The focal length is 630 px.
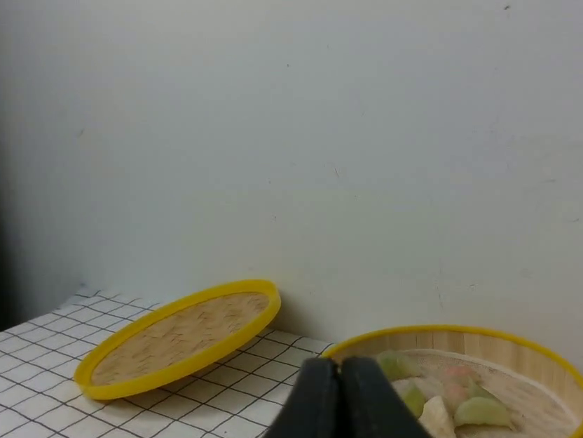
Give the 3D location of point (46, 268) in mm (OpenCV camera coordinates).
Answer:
(-432, 88, 1131)

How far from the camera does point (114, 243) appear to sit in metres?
1.004

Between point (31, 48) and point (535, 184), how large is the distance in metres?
0.757

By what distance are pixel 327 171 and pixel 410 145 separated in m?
0.111

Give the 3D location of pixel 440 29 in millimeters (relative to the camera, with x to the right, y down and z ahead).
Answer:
(145, -185, 623)

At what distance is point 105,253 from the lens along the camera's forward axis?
3.361 feet

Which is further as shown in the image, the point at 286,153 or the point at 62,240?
the point at 62,240

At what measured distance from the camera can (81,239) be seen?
104.8cm

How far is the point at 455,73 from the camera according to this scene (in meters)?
0.628

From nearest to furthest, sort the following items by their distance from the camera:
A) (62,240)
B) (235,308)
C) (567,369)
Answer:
(567,369)
(235,308)
(62,240)

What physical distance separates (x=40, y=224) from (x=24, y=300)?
0.190 metres

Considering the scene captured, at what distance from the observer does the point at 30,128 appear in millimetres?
1034

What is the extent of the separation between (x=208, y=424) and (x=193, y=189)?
344 millimetres

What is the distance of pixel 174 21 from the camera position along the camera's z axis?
0.807 metres

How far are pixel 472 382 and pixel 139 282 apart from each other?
22.43 inches

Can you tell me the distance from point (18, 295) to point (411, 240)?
829mm

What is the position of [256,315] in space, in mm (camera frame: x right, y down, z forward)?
(-42, 115, 752)

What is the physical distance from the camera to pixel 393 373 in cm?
65.9

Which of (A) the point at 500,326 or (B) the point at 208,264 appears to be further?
(B) the point at 208,264

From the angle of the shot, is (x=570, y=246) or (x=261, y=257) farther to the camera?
(x=261, y=257)

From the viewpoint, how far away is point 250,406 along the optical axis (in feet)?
0.319

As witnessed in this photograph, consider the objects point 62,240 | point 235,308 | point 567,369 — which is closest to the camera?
point 567,369

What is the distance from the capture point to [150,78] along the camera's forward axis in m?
0.859
